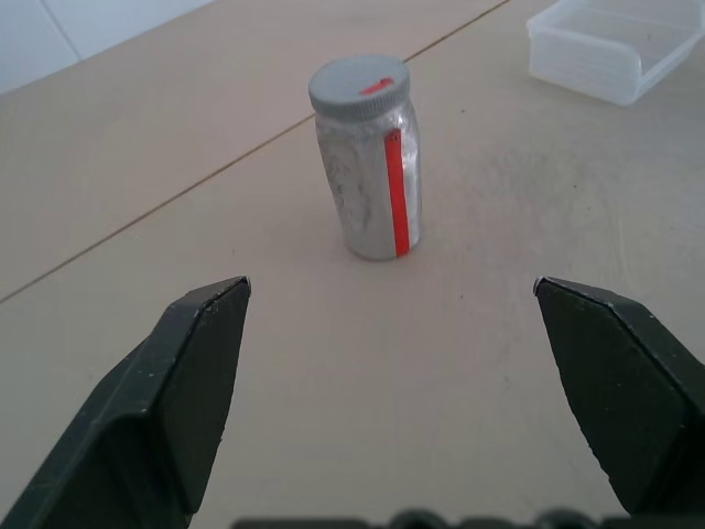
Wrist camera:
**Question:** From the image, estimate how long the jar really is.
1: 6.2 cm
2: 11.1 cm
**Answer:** 2

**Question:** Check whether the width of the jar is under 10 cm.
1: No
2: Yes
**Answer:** 2

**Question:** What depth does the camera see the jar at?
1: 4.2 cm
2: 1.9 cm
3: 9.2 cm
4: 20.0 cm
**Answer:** 4

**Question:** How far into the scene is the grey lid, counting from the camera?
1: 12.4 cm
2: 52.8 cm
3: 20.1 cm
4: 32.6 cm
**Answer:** 3

